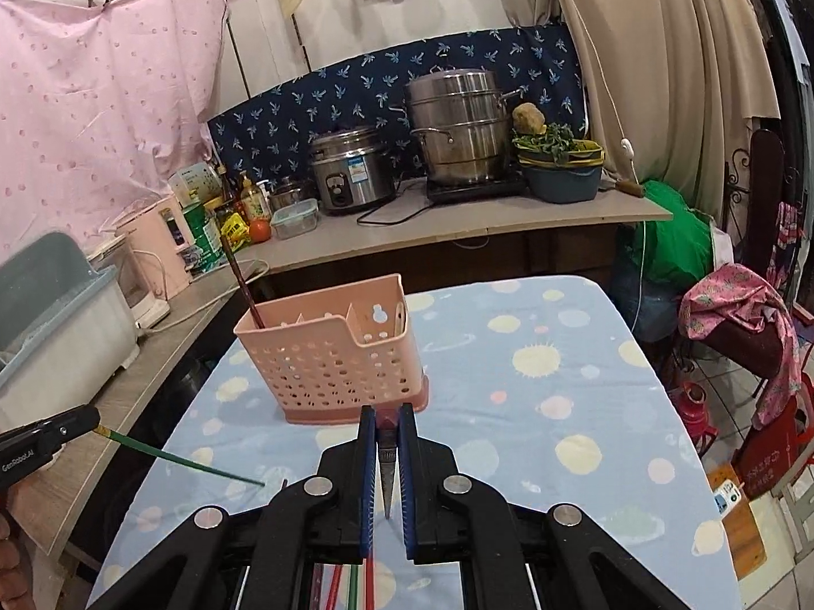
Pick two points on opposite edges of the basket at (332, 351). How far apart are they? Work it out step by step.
True size ≈ 15.8 cm
Opposite edges: (316, 291), (345, 422)
Apparent size = √((345 − 316)² + (422 − 291)²) = 134 px
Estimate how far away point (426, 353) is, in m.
0.480
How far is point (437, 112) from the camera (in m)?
0.785
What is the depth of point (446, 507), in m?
0.069
